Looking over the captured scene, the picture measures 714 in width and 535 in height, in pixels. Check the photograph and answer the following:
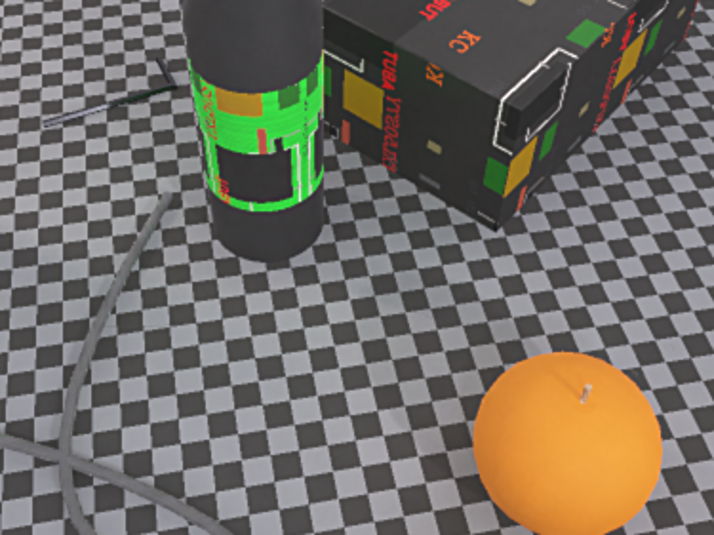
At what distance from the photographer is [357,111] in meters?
0.51

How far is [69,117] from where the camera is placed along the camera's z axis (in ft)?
1.78

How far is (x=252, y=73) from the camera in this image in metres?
0.38

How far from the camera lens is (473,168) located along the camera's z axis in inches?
18.71

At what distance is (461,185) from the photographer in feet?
1.61

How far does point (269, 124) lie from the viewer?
40.6 cm

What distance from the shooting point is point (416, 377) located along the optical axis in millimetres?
440

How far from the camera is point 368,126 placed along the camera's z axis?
51.1 centimetres

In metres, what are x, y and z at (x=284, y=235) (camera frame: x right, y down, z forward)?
(-0.037, -0.017, 0.467)

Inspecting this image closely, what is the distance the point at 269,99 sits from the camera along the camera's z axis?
15.53 inches
